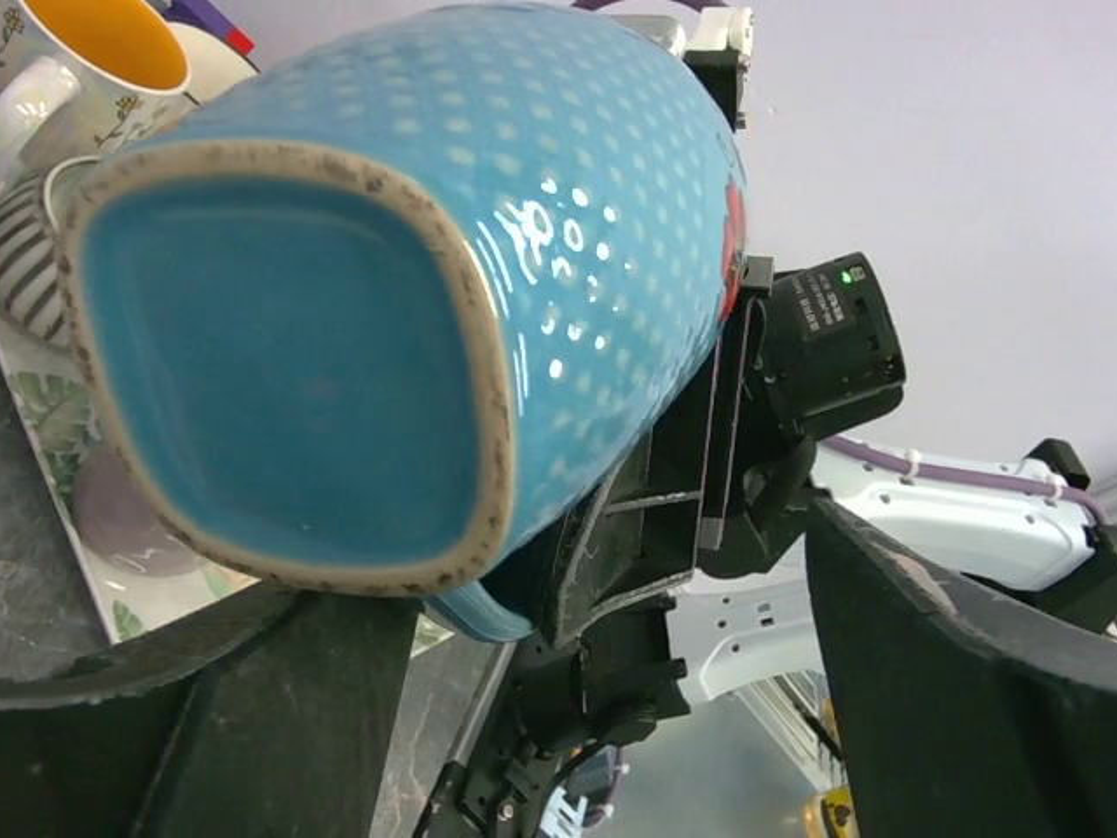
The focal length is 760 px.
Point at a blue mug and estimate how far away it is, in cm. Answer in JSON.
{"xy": [402, 266], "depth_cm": 7.4}
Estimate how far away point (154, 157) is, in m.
0.071
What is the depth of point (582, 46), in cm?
10.2
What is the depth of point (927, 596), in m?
0.096
